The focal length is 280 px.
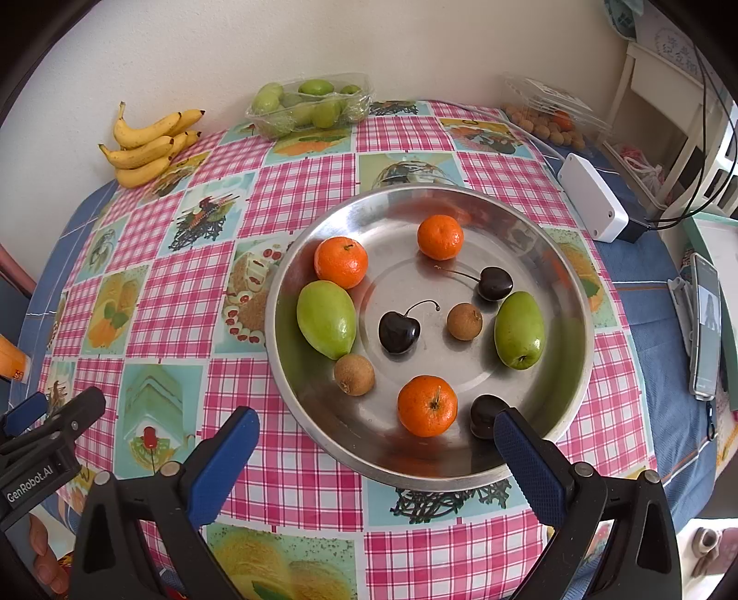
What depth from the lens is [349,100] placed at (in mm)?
299

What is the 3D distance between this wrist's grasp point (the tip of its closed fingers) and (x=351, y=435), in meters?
0.047

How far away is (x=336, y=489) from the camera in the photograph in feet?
0.530

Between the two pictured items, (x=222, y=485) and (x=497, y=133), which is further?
(x=497, y=133)

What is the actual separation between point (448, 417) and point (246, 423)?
4.39 inches

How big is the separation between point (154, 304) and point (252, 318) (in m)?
0.134

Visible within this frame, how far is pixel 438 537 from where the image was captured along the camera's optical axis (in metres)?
0.142

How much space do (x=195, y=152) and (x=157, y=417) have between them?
0.459 m

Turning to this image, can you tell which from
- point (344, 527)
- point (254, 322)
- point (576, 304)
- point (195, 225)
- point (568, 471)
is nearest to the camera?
point (568, 471)

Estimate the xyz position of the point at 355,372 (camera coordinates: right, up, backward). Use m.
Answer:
(-0.011, -0.029, -0.172)

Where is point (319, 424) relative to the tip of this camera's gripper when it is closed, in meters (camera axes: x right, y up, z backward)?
(-0.032, -0.020, -0.023)

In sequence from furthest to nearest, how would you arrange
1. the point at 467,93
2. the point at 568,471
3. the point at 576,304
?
1. the point at 467,93
2. the point at 576,304
3. the point at 568,471

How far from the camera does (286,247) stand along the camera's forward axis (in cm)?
24.6

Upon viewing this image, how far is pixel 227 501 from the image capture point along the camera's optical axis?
15.6 cm

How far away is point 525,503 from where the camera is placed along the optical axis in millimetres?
145

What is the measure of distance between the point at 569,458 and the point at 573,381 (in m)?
0.061

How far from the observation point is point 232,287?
0.765ft

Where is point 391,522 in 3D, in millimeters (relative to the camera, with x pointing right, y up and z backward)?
(11, -126, -149)

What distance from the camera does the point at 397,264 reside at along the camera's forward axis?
0.754ft

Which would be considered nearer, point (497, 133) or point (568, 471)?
point (568, 471)

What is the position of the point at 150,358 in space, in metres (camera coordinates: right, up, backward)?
(-0.214, -0.031, -0.207)

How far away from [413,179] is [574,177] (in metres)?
0.206

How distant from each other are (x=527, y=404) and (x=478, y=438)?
0.044 meters

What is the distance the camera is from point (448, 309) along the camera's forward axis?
0.694 feet

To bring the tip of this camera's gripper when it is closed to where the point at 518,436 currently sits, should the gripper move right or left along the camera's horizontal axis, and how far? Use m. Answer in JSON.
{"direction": "right", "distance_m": 0.048}

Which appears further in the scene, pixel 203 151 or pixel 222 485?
pixel 203 151

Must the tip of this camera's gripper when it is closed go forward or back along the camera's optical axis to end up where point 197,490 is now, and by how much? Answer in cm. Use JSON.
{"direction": "back", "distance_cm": 7.3}
